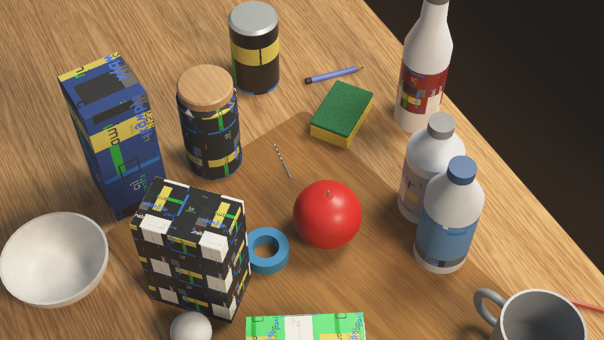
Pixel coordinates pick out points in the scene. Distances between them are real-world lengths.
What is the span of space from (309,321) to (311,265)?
0.406ft

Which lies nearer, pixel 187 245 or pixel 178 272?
pixel 187 245

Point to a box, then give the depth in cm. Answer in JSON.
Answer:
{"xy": [114, 131], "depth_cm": 86.7}

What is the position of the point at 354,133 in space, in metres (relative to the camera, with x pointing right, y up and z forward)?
(0.071, 0.049, 1.060)

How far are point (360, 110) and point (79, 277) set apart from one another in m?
0.416

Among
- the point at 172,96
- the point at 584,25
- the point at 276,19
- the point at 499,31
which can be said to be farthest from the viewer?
the point at 499,31

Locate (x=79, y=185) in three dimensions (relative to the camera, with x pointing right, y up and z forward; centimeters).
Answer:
(-28.6, -2.0, 102.1)

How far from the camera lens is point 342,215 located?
909mm

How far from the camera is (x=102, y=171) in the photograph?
0.902 metres

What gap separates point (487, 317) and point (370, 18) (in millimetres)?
523

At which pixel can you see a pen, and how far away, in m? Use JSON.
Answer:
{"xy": [332, 75], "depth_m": 1.128}

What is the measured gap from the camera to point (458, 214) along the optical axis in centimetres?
84.5

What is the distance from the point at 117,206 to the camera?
96.3 cm

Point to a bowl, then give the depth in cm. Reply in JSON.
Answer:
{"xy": [54, 260], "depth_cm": 95.0}

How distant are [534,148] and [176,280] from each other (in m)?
0.818

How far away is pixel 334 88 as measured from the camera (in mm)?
1080

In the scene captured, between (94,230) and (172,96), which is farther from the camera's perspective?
(172,96)

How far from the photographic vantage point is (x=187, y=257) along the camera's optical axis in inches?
31.77

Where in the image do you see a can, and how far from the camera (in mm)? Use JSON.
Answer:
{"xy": [255, 47], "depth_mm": 1035}

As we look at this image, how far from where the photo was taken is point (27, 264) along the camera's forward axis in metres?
0.938

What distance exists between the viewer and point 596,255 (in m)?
1.391
